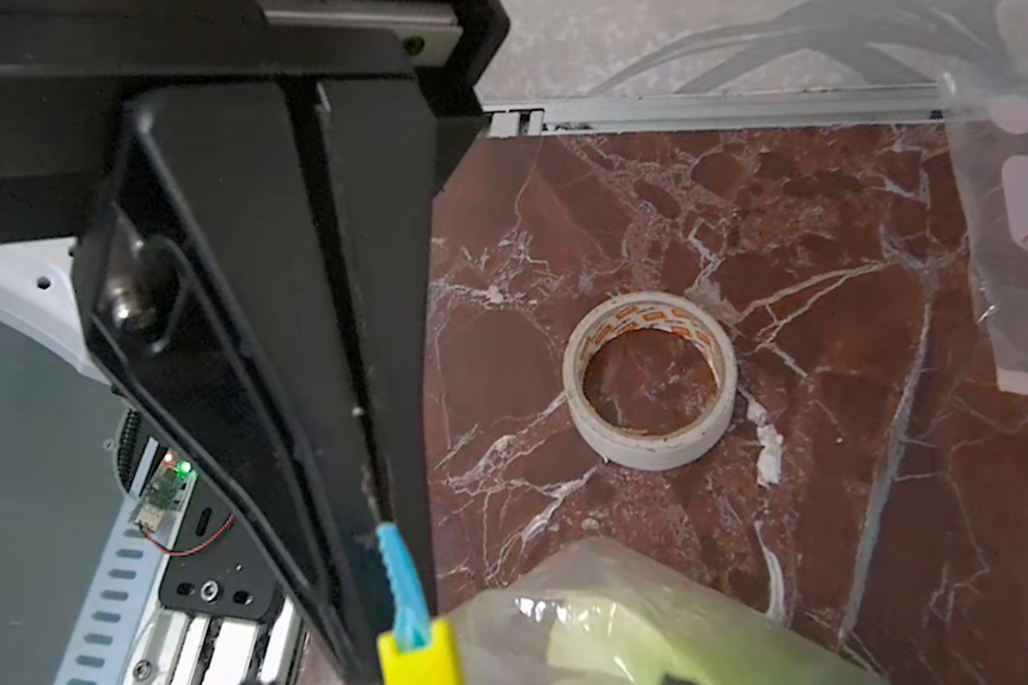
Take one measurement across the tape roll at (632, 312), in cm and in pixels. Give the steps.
Physical size ≈ 9.6 cm
Opposite edges: (649, 292), (649, 469)
Apparent size = 469 − 292 = 177 px
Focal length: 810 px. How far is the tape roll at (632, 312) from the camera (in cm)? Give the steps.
Distance from the camera = focal length × physical size / apparent size = 810 × 9.6 / 177 = 43.9 cm
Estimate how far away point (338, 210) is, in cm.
11.8
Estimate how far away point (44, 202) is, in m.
0.13
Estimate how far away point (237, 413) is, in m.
0.14
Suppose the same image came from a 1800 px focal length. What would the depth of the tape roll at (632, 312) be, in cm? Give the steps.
Distance from the camera = focal length × physical size / apparent size = 1800 × 9.6 / 177 = 97.6 cm
